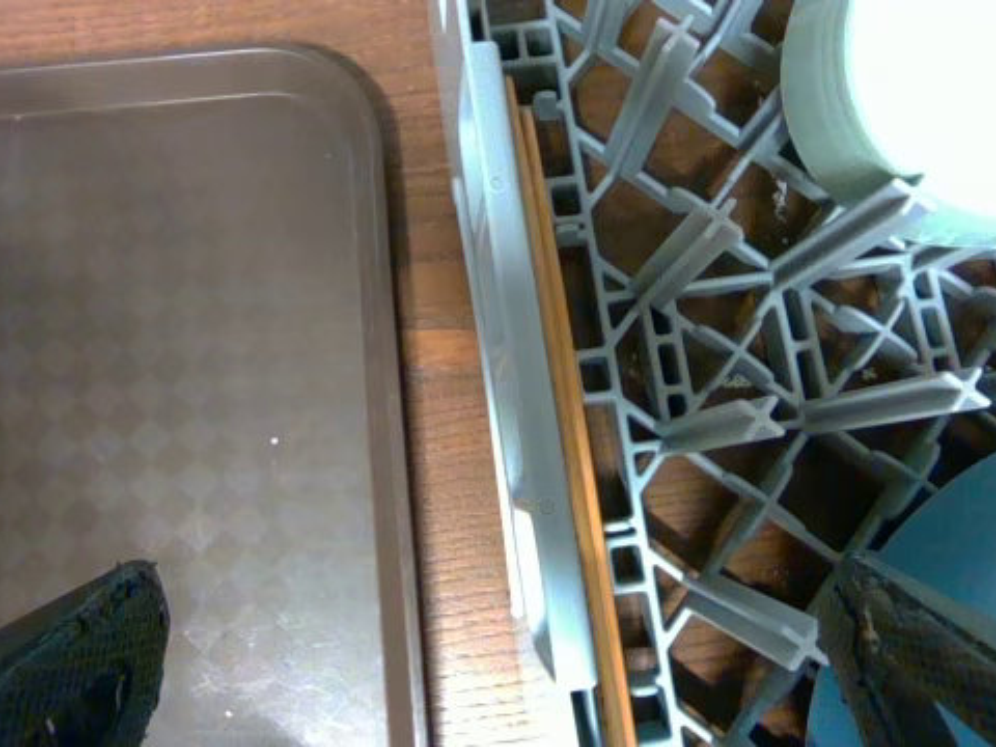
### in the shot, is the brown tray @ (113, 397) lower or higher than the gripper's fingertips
higher

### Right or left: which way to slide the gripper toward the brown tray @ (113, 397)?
left

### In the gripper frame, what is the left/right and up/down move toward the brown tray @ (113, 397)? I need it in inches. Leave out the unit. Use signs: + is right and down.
[-5.6, 1.8]

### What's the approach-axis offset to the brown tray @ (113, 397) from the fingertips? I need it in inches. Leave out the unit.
6.2

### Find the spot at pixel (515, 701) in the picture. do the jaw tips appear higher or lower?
higher

